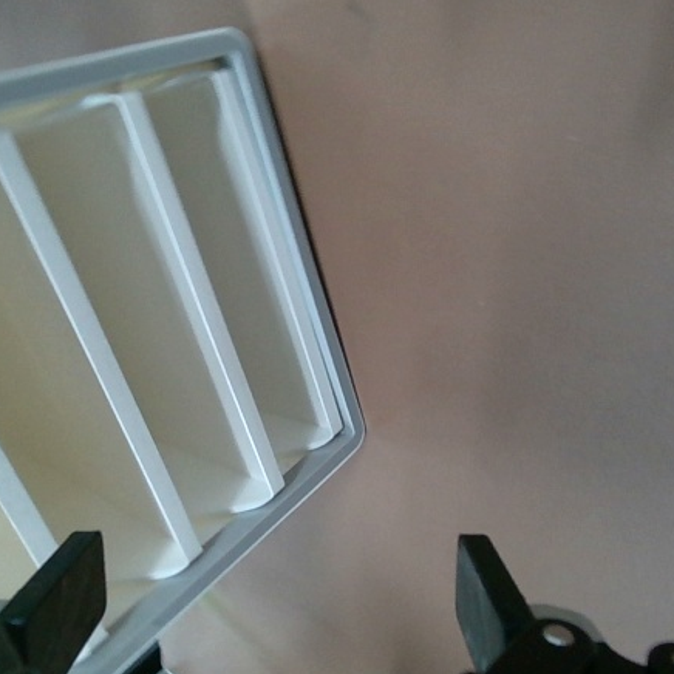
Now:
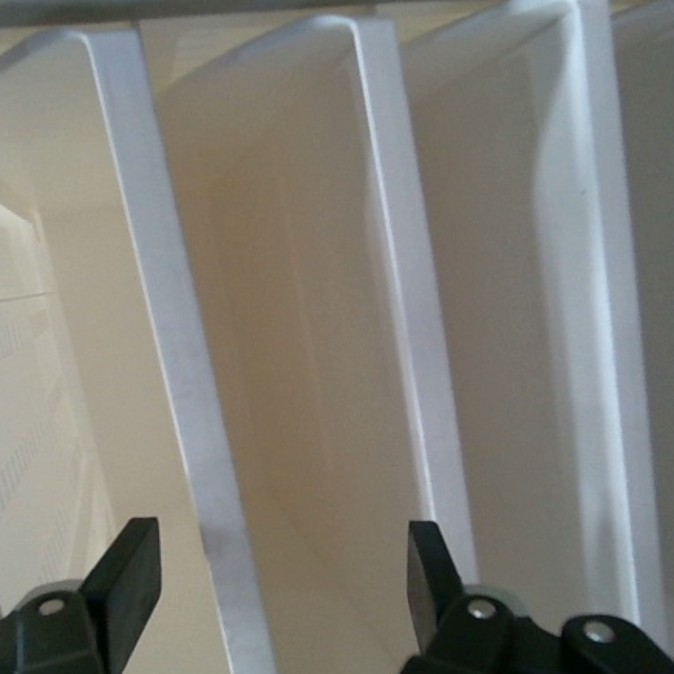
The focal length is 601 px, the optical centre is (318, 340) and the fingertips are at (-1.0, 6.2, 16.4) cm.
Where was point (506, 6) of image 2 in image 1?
[80, 103]
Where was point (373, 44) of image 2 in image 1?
[1, 150]
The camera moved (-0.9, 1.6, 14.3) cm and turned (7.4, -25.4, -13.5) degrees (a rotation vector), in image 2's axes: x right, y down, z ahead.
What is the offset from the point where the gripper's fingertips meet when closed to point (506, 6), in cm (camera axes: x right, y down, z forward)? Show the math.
Match in image 1: (80, 103)
Lens distortion: small
With the camera's turn undone = (80, 103) rotated by (-7.4, 25.4, 13.5) degrees = (406, 185)
Shift in y = 185 − 6 = 179 px
Pixels from centre = 185 − 340 = -155 px
Depth = (focal length × move down − pixels from centre × move ahead) / shift = (601 × 1.6 − (-155) × 14.3) / 179 = (961.6 − (-2216.5)) / 179 = 3178.1 / 179 = 17.8 cm
Right of the camera = (x − centre x) × depth / focal length = (506 − 318) × 17.8 / 601 = 5.6 cm
Down from the camera = (y − centre y) × depth / focal length = (6 − 340) × 17.8 / 601 = -9.9 cm
From the fingertips = (right, down, depth) − fingertips = (5.6, -9.9, 17.8) − (-1.0, 6.2, 16.4) = (6.6, -16.1, 1.4) cm
Is that point where the fingertips would close? no
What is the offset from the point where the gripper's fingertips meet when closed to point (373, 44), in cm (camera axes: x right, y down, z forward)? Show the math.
Match in image 1: (1, 150)
Lens distortion: small
With the camera's turn undone = (1, 150) rotated by (-7.4, 25.4, 13.5) degrees = (332, 217)
Shift in y = 217 − 44 = 173 px
Pixels from centre = 217 − 340 = -123 px
Depth = (focal length × move down − pixels from centre × move ahead) / shift = (601 × 1.6 − (-123) × 14.3) / 173 = (961.6 − (-1758.9)) / 173 = 2720.5 / 173 = 15.7 cm
Right of the camera = (x − centre x) × depth / focal length = (373 − 318) × 15.7 / 601 = 1.4 cm
Down from the camera = (y − centre y) × depth / focal length = (44 − 340) × 15.7 / 601 = -7.7 cm
From the fingertips = (right, down, depth) − fingertips = (1.4, -7.7, 15.7) − (-1.0, 6.2, 16.4) = (2.4, -13.9, -0.7) cm
Is that point where the fingertips would close? no
